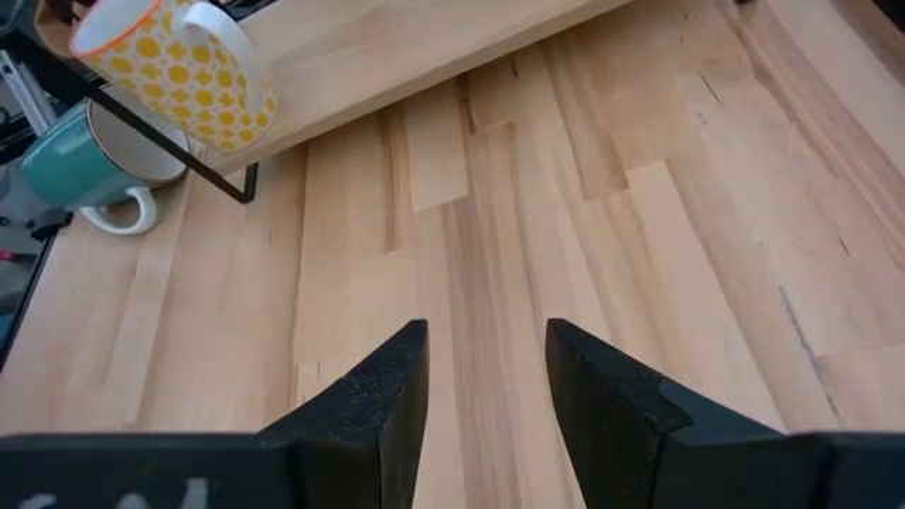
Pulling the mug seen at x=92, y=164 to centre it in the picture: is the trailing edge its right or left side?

left

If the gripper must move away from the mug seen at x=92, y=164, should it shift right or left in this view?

right

